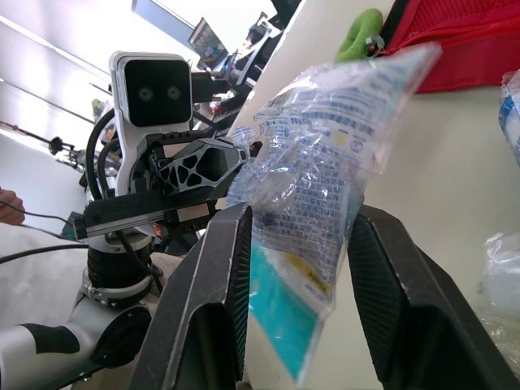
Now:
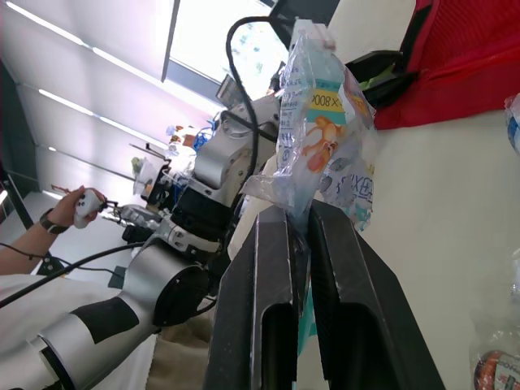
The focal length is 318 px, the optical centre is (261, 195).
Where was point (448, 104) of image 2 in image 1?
[441, 74]
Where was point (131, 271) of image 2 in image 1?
moved
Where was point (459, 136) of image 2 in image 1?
[447, 110]
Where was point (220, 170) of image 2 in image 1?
moved
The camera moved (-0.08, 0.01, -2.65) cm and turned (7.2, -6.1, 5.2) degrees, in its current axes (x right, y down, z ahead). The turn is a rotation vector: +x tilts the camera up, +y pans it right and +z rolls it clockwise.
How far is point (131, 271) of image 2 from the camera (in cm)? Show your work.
Match in image 1: it moved, so can't triangulate
Depth by eye ≈ 33.3 cm
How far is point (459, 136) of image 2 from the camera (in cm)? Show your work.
Match in image 1: (447, 110)
Lens distortion: small
With the camera's turn undone = (447, 110) rotated by (-7.2, 6.1, -5.2) degrees = (482, 129)
Parallax in x = 482 − 459 = 23 px
Pixels from centre = 482 − 261 = 221 px
Depth = (focal length × move right − pixels from centre × move ahead) / parallax = (318 × (-0.08) − 221 × (-2.65)) / 23 = (-25.44 − (-585.65)) / 23 = 560.21 / 23 = 24.4 cm
